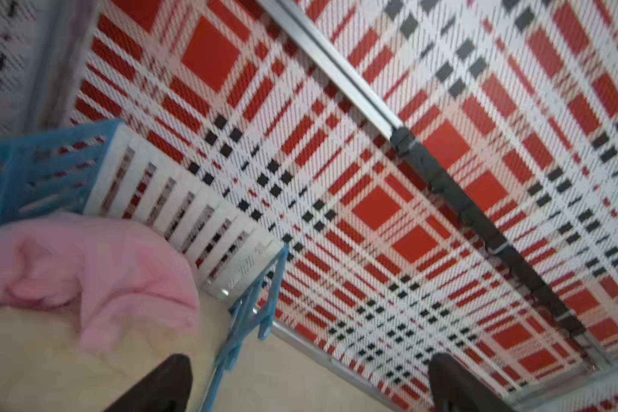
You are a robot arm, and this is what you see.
Question: How far must the fingertips go to be at the fluffy pink blanket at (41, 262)?
Answer: Estimated at 11.5 inches.

